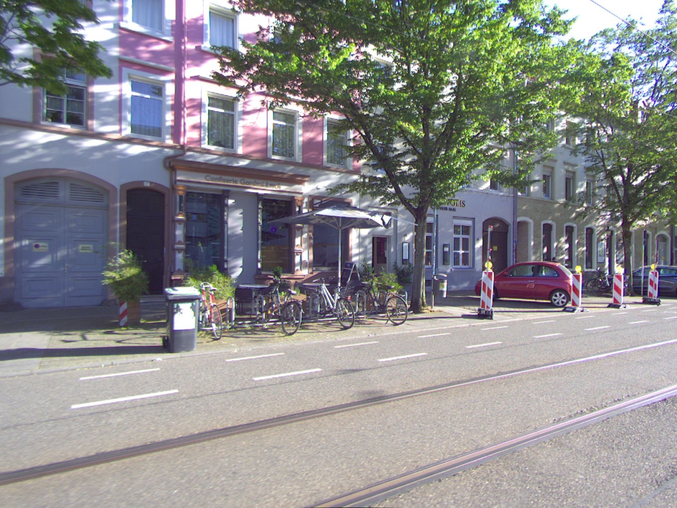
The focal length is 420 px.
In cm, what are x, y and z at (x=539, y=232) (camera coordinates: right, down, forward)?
(1134, -117, 2308)

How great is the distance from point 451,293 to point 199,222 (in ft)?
37.2

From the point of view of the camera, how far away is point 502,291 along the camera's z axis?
15.3 meters

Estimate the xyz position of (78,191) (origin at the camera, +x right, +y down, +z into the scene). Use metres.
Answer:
(-7.48, -1.72, 12.32)

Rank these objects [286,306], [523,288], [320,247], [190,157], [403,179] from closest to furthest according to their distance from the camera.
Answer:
[286,306] < [403,179] < [190,157] < [523,288] < [320,247]

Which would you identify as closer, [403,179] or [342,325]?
[342,325]

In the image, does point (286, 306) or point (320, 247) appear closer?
point (286, 306)

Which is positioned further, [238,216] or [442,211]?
[442,211]

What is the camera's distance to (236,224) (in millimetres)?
14397

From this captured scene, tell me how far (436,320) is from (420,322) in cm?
54

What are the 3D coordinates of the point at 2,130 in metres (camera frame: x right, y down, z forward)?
(-8.80, -3.12, 11.28)

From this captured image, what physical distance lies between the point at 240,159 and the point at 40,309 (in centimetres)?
714

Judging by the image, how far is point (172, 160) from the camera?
42.5 ft

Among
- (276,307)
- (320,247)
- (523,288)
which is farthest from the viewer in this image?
(320,247)

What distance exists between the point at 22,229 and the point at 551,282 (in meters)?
16.4

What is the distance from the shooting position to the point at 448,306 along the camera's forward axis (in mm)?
13191

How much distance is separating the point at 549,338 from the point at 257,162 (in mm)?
10795

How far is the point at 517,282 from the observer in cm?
1499

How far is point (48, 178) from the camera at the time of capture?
1196 cm

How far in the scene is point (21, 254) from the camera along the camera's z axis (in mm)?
11661

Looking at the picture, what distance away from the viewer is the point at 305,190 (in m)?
15.7

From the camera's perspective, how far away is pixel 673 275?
751 inches

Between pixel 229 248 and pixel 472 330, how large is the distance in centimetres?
861
